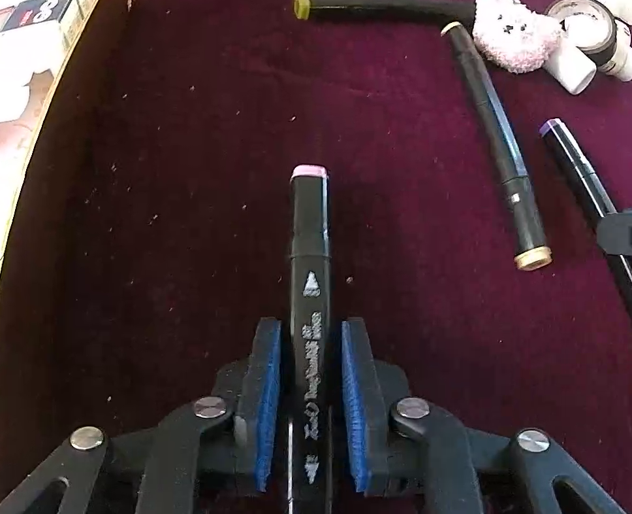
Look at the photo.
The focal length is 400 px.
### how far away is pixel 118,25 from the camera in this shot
Its depth is about 16.2 centimetres.

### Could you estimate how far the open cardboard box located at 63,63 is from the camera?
It's about 10.7 centimetres away.

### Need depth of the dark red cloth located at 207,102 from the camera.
Somewhere near 15.9 centimetres.

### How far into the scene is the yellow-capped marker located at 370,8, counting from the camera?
It's 18.9 centimetres away.

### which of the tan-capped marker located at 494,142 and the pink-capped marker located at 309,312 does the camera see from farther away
The farther one is the tan-capped marker.

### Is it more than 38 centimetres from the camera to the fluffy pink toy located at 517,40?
no

